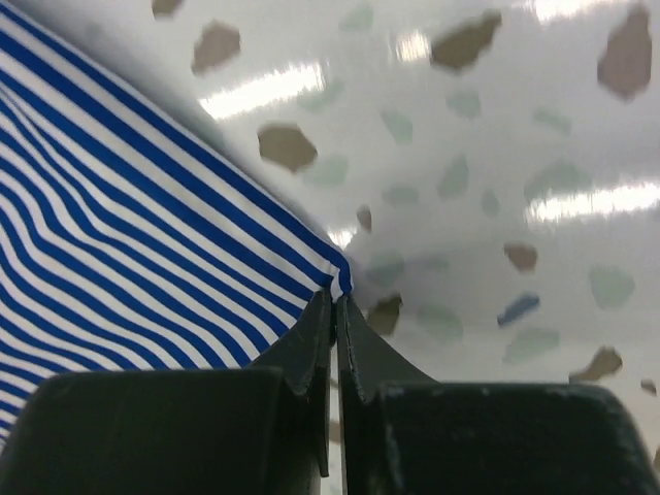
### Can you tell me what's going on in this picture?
A dark two-fingered gripper is at the corner of a blue and white striped cloth lying on a pale, speckled surface.

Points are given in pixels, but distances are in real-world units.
### Between the spot at pixel column 350, row 315 and the spot at pixel column 551, row 251, what's the distance?
6.7 cm

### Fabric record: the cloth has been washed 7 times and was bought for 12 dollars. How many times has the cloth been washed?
The cloth has been washed 7 times.

### how far between the spot at pixel column 90, row 88 and the striped cloth @ column 124, row 227
5.0 cm

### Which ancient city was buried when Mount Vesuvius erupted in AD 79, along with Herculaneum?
Pompeii was buried in that eruption.

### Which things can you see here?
I can see a striped cloth, a pair of dark gripper fingers and a pale surface with a speckled pattern.

### Tell me how far it is between the spot at pixel column 476, row 223 and the spot at pixel column 258, row 90.
8.3 cm

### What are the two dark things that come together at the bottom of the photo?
They are the fingers of a gripper.

